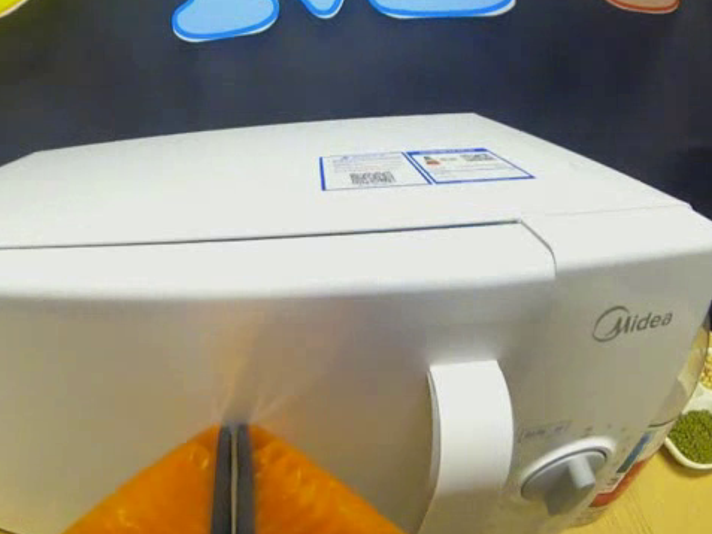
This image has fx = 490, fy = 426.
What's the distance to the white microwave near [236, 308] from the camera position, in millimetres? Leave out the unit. 118
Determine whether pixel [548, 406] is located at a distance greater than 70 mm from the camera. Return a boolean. True
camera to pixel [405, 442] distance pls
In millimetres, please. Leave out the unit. 150
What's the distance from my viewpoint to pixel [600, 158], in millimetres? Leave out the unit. 497
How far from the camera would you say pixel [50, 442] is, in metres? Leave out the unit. 0.148
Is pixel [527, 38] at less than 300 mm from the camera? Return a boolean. False
